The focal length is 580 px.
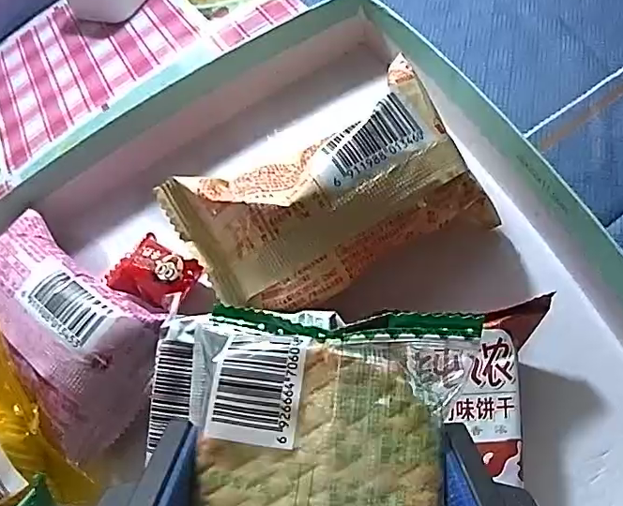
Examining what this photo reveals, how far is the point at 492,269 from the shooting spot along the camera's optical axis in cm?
19.1

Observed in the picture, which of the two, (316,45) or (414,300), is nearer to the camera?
(414,300)

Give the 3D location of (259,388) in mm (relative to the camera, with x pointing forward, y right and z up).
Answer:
(115, -11, -28)

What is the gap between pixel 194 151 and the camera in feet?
0.794

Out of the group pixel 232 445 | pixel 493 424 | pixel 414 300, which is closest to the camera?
pixel 232 445

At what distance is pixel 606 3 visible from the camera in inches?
9.32

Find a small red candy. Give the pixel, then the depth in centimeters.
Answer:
[153, 269], 20.1 centimeters

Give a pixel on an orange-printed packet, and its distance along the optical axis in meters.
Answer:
(326, 213), 0.167 meters

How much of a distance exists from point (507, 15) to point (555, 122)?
0.218 feet

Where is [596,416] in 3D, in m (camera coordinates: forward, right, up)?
(0.162, 0.091, -0.051)

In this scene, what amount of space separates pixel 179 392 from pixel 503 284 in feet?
0.364

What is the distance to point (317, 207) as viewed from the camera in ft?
0.547

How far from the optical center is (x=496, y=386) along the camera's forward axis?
15.0cm

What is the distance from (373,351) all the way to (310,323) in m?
0.020

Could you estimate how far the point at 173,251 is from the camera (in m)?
0.205

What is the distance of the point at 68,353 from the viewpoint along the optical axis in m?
0.174

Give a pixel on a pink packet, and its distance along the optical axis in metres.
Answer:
(73, 325), 0.177 metres

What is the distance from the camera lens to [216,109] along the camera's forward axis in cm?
23.9

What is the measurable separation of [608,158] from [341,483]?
16.8 centimetres

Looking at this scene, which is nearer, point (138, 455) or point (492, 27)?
point (138, 455)
